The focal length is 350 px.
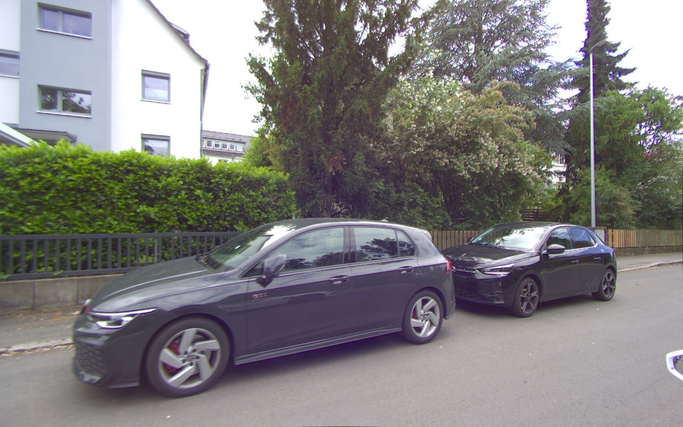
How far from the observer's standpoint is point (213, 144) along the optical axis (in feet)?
144

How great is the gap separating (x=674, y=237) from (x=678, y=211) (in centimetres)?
180

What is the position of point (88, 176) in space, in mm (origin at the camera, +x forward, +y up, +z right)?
(5462, 588, -3995)

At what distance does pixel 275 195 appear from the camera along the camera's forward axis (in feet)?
23.3

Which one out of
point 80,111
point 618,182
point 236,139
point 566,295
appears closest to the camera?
point 566,295

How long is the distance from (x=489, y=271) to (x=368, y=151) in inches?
146

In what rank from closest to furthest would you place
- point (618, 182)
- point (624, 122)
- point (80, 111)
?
point (80, 111)
point (624, 122)
point (618, 182)

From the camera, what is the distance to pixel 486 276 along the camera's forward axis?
536 cm

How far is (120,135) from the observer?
15133 millimetres

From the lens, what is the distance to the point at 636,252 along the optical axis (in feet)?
47.6

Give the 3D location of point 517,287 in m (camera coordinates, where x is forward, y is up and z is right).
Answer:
(5.34, -1.04, 2.64)

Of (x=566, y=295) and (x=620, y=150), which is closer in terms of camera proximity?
(x=566, y=295)

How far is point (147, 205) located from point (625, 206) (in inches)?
690

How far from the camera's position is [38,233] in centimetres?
519

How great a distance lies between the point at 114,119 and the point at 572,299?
1738cm

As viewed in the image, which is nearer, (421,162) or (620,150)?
(421,162)

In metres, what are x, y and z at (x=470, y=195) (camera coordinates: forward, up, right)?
(10.12, 0.58, 3.65)

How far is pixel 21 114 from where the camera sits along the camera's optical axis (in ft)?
43.3

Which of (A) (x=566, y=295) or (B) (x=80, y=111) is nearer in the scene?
(A) (x=566, y=295)

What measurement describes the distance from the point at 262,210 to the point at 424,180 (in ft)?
16.1

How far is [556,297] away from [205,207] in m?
6.76

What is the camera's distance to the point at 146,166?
582 cm

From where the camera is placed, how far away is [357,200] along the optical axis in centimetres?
894
